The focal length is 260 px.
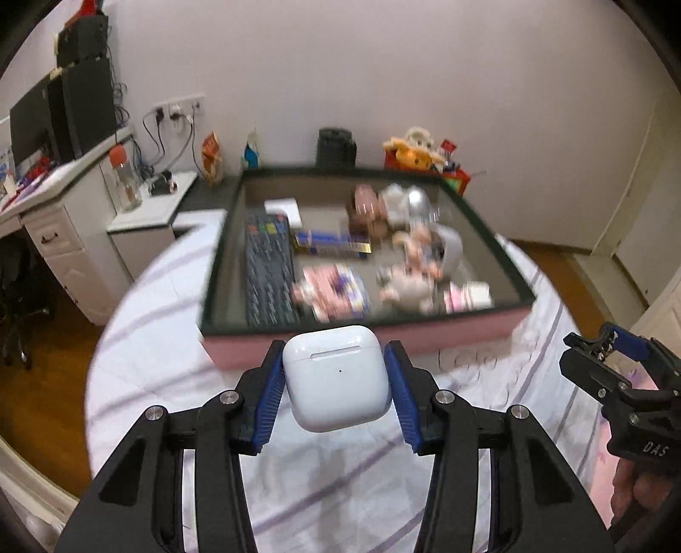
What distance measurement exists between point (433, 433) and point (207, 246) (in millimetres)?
285

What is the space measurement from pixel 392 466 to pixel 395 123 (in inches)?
45.81

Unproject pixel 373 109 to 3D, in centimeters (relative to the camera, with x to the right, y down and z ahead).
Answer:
(16.2, -70.0, 90.8)

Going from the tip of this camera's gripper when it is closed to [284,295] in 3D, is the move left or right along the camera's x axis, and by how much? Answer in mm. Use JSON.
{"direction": "left", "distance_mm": 40}

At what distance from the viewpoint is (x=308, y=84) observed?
0.804 meters

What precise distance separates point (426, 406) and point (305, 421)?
0.049m

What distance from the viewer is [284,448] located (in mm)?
149

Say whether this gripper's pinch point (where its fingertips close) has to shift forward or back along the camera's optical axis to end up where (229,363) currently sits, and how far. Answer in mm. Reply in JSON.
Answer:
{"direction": "forward", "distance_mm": 46}

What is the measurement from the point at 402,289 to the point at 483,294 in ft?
0.281

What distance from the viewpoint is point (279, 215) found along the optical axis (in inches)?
10.26

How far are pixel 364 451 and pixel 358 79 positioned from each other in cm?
112.0

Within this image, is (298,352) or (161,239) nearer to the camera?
(298,352)

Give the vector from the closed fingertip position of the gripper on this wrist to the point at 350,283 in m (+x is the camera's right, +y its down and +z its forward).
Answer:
(0.014, -0.031, 0.090)

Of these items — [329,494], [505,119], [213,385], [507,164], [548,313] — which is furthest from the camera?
[507,164]

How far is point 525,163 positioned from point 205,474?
171.7 cm

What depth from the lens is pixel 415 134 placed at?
0.819m

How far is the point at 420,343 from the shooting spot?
193 millimetres

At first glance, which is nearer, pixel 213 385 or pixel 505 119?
pixel 213 385

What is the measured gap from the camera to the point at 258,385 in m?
0.082

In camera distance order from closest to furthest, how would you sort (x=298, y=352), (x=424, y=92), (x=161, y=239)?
(x=298, y=352), (x=161, y=239), (x=424, y=92)

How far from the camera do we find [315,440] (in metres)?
0.156

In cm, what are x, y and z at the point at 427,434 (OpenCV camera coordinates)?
(2.7, 4.4, 6.2)

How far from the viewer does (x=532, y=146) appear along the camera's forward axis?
3.359 feet

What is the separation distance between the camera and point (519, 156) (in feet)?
3.535

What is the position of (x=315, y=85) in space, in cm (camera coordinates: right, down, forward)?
(-7.2, -75.2, 81.0)

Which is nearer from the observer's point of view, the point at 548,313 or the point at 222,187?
the point at 548,313

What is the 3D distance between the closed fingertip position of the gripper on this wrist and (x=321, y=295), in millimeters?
76
